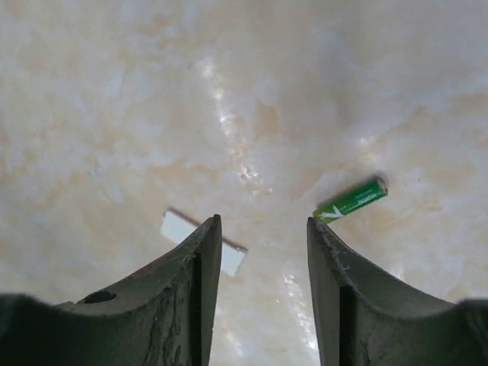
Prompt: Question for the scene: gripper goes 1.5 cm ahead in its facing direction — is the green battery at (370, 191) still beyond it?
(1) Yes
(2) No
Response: (1)

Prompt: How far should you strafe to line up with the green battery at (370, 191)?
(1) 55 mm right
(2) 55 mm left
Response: (1)

